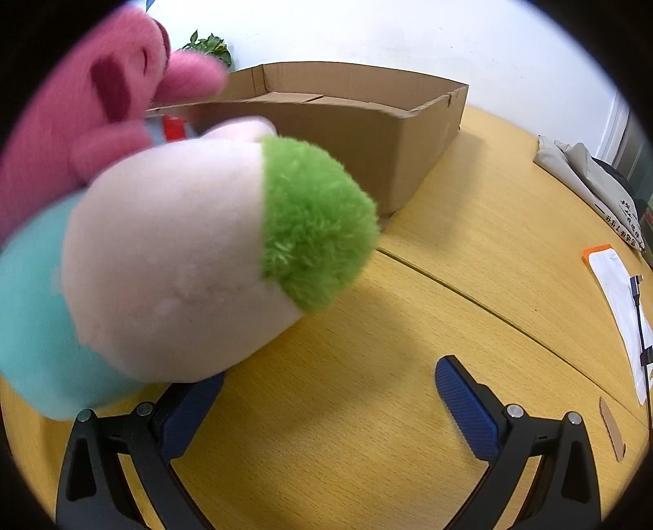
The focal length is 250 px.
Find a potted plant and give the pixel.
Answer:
(210, 47)

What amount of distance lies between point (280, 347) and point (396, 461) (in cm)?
8.1

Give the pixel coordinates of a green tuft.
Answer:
(316, 224)

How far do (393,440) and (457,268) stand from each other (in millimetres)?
116

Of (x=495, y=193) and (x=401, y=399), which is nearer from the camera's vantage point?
(x=401, y=399)

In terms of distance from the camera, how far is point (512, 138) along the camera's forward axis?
37.4 centimetres

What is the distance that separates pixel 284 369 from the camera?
4.63 inches

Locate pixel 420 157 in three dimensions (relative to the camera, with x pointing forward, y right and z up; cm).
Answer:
(17.0, 7.3, 9.8)

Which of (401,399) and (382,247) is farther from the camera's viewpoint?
(382,247)

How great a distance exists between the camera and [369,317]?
134 mm

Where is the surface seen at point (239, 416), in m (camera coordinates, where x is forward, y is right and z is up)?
(0.103, -0.043, -0.065)

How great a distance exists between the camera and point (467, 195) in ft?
0.680

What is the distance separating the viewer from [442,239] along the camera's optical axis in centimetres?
16.8

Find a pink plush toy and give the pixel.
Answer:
(82,114)

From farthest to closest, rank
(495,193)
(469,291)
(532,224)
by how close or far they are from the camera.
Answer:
(495,193) → (532,224) → (469,291)

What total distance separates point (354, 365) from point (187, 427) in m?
0.082

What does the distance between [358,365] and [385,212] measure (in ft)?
0.362

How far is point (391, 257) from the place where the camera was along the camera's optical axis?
0.523 ft

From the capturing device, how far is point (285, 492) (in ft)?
0.266

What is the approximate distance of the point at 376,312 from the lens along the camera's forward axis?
0.444ft
